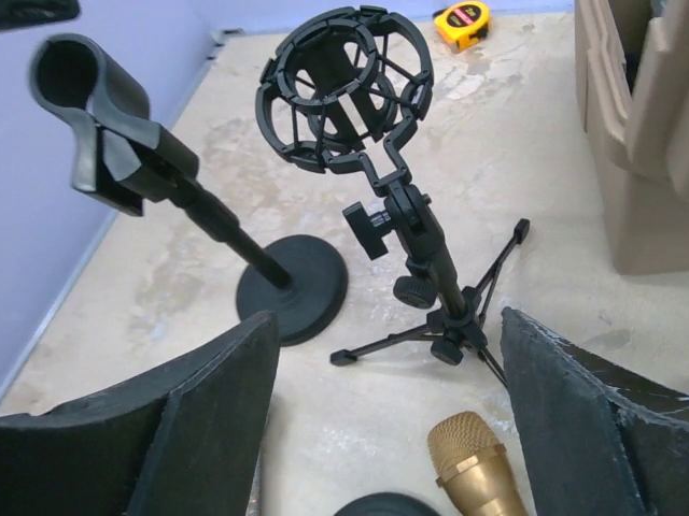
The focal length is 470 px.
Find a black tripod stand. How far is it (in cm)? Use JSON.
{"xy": [136, 166], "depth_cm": 23.3}
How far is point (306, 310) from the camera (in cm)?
40.8
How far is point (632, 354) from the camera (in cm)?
32.7
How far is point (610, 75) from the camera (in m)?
0.224
